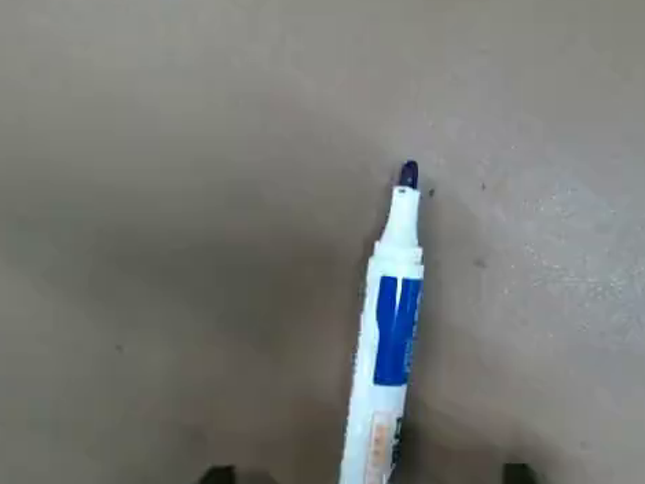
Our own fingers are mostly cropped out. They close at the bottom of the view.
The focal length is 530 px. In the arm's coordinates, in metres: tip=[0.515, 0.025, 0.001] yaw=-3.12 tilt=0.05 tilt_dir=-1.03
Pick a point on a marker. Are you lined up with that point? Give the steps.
Marker: pixel (380, 411)
Going straight down, the gripper lands at: (374, 476)
Offset right in the picture ~ 0.004 m
Offset up in the picture ~ 0.024 m
Picture right, in the arm's axes = (cos(yaw), sin(yaw)) = (cos(-3.12), sin(-3.12)) = (-1.000, -0.022)
Picture up, in the arm's axes = (-sin(yaw), cos(yaw)) = (0.022, -1.000)
Move = offset right * picture right + offset up * picture up = 0.004 * (-1.000, -0.022) + 0.024 * (0.022, -1.000) = (-0.003, -0.024) m
New position = tip + move = (0.515, 0.025) + (-0.003, -0.024) = (0.512, 0.001) m
Distance to move = sqrt((-0.003)**2 + (-0.024)**2) = 0.024 m
Lined up (within 0.02 m)? 0.024 >= 0.02, so no
